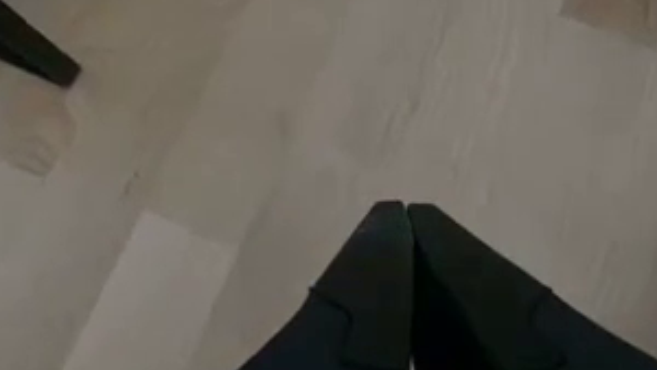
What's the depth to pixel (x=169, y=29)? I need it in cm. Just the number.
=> 30.8
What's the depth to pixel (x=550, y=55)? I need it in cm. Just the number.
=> 29.7
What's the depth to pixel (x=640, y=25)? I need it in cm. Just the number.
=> 29.9
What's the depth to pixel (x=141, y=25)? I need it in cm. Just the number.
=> 30.9
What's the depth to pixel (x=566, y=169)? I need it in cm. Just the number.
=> 28.7
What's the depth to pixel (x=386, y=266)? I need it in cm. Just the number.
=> 8.3
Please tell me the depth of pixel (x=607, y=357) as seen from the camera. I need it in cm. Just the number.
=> 6.3
